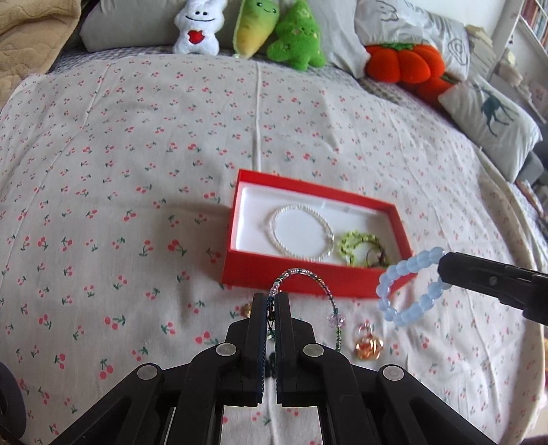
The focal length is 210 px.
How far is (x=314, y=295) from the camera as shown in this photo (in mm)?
237

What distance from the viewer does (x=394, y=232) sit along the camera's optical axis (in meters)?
0.259

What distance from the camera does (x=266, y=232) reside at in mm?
223

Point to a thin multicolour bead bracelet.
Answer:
[308, 277]

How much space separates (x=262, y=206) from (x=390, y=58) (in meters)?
0.804

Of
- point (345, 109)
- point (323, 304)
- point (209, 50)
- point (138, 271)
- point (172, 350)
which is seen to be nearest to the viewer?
point (172, 350)

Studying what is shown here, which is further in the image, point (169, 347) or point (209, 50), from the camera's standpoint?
point (209, 50)

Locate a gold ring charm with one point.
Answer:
(368, 346)

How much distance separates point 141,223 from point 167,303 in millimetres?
88

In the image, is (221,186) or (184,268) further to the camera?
(221,186)

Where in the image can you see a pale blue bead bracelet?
(407, 287)

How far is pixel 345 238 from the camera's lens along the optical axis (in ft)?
0.789

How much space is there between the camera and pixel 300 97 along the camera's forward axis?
42.2cm

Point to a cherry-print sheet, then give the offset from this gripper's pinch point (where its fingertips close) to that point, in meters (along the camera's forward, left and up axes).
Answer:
(136, 170), offset (0.140, 0.169, 0.108)

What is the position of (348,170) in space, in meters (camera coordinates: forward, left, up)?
(0.350, -0.109, 0.087)

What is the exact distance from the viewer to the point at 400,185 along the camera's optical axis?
377mm

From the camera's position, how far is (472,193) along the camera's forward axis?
1.452 ft

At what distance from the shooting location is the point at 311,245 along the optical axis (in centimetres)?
22.9

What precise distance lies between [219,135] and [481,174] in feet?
2.080

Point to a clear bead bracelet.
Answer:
(301, 233)

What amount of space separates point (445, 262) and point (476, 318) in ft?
0.834

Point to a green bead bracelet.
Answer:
(360,246)

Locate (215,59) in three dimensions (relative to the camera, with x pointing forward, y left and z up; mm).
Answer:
(417, 119, 348)
